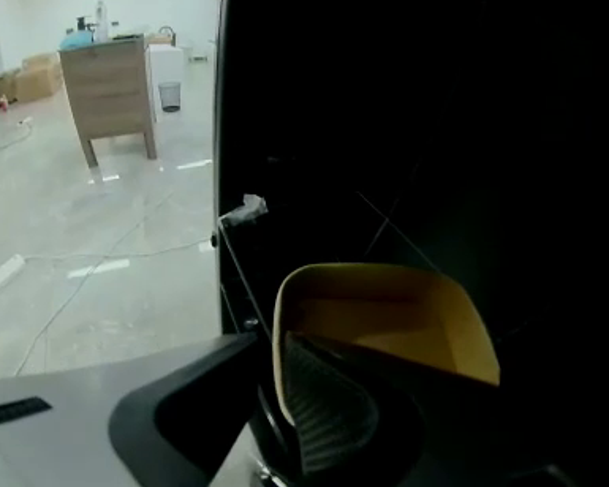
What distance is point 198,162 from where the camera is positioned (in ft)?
4.069

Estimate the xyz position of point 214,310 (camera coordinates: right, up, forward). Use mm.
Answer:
(-276, -215, 709)

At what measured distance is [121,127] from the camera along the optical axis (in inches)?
36.15

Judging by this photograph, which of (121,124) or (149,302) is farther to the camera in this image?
(121,124)

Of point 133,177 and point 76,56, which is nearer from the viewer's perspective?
point 76,56

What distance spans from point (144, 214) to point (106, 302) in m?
0.427

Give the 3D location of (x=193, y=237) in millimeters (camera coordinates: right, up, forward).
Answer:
(-429, 16, 871)

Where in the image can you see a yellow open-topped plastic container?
(399, 315)

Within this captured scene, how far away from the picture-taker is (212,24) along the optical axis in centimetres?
349.0

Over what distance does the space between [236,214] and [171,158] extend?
126.8 centimetres

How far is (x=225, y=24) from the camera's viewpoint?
0.120 meters

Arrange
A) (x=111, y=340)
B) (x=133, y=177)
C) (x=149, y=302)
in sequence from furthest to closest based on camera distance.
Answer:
(x=133, y=177) → (x=149, y=302) → (x=111, y=340)

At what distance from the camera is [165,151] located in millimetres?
1247

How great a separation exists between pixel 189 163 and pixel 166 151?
22.1 centimetres

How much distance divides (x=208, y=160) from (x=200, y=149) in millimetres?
159

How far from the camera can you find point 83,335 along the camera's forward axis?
51.6cm

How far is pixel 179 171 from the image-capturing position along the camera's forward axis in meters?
1.140

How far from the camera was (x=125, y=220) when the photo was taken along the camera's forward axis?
82.7 cm
